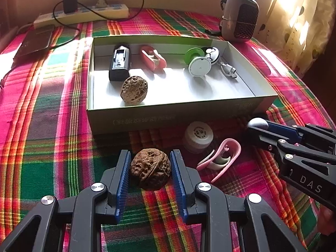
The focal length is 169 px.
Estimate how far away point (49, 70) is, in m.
0.220
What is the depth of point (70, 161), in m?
0.137
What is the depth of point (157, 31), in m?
0.347
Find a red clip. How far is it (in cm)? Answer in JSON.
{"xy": [153, 58], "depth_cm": 24.0}
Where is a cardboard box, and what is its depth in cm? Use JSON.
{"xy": [177, 114], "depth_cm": 16.0}
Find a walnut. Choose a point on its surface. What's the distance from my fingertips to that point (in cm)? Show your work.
Where the fingertips would meet: at (149, 155), depth: about 13.1 cm
Walnut: at (150, 169), depth: about 10.3 cm
Ahead = object depth - fingertip depth = 10.3 - 13.1 = -2.8 cm
Right of the fingertips: about 0.1 cm
Down from the fingertips: about 0.2 cm
Distance = sqrt(ahead^2 + right^2 + down^2) = sqrt((-2.8)^2 + 0.1^2 + 0.2^2) = 2.8 cm
